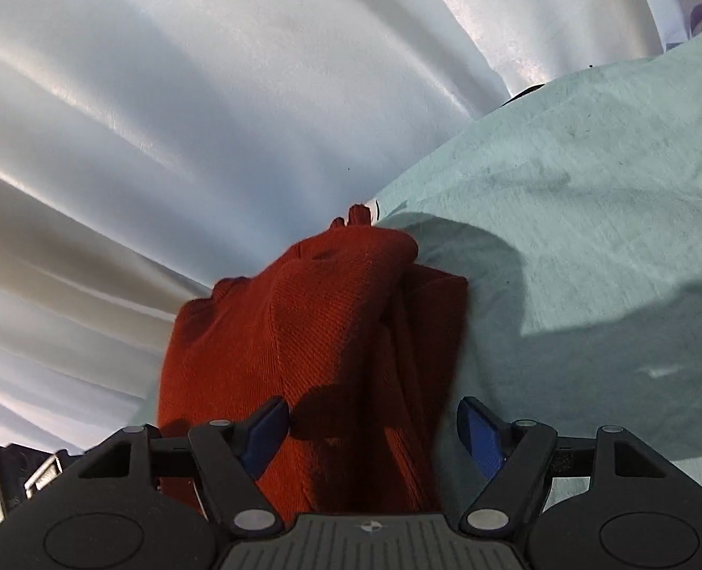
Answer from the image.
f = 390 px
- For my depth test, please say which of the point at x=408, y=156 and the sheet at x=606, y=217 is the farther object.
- The point at x=408, y=156 is further away.
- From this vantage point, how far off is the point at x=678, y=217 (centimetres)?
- 11.2 cm.
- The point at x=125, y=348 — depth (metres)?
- It's about 0.490 m away.
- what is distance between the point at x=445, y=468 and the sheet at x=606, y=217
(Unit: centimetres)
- About 12.7 cm apart.
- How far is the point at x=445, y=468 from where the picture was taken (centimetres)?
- Its depth is about 15.1 cm.
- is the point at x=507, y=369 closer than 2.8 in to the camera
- no
